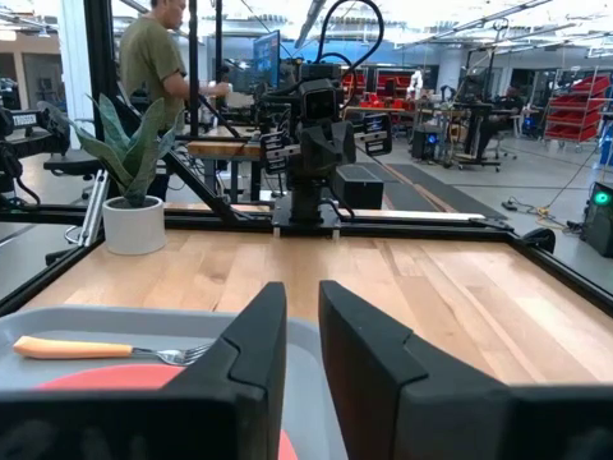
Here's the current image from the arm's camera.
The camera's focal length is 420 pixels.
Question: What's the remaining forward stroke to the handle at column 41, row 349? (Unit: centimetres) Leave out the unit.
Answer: 23.2

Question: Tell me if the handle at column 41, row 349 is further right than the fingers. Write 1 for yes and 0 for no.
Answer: 0

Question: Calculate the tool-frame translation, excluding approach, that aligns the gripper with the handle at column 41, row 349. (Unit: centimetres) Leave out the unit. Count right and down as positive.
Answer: (-22.8, 19.1)

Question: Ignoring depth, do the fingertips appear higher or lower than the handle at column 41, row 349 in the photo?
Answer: higher

